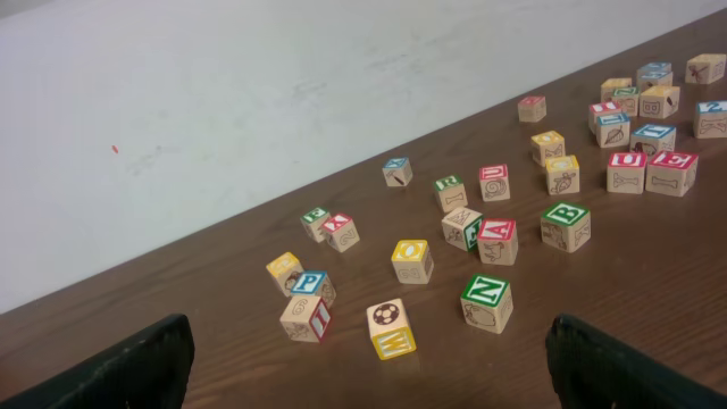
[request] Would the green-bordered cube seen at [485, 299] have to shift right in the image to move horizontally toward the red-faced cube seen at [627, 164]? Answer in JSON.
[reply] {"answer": "yes"}
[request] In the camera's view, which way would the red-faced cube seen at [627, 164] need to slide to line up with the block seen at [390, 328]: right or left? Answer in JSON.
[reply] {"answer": "left"}
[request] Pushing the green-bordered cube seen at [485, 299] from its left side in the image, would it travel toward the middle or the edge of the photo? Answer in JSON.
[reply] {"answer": "the edge"}
